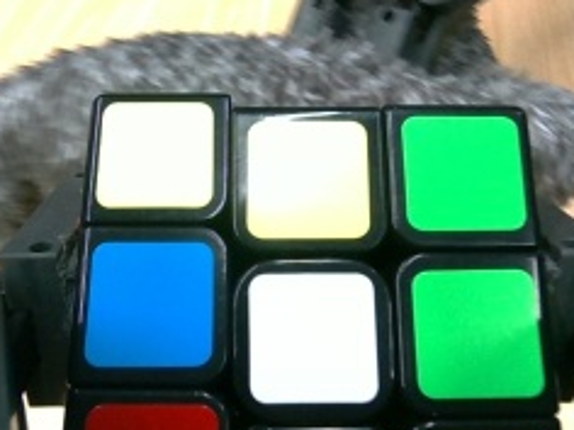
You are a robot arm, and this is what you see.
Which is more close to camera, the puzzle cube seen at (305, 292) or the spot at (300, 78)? The puzzle cube seen at (305, 292) is nearer.
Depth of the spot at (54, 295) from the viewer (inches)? About 2.8 inches.
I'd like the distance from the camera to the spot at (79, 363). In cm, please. Roughly 6.8 centimeters.
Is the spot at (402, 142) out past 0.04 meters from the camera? yes
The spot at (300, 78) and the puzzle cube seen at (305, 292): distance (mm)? They're about 54 millimeters apart.
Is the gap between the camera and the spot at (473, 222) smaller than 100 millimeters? yes
